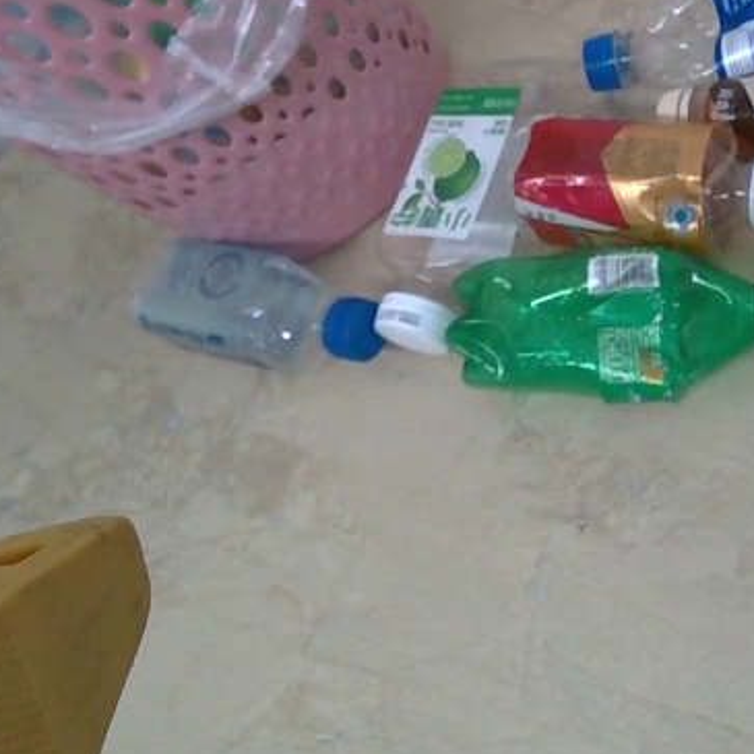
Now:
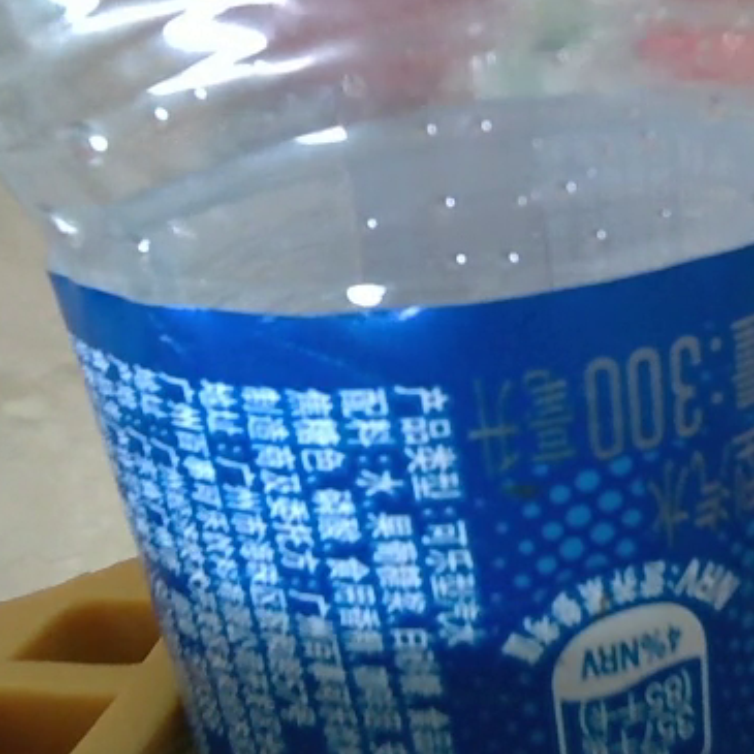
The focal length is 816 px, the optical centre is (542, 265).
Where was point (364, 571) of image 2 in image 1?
moved
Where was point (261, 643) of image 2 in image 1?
moved
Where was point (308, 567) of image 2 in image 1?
moved
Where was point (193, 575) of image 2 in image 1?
moved
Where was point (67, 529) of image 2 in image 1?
out of view
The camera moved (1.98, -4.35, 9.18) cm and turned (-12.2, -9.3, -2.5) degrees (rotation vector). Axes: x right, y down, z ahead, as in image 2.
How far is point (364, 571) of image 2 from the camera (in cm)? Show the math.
In image 1: it moved, so can't triangulate
Depth by eye ≈ 4.7 cm
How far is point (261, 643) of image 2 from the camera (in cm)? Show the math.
In image 1: it moved, so can't triangulate
Depth by eye ≈ 5.0 cm
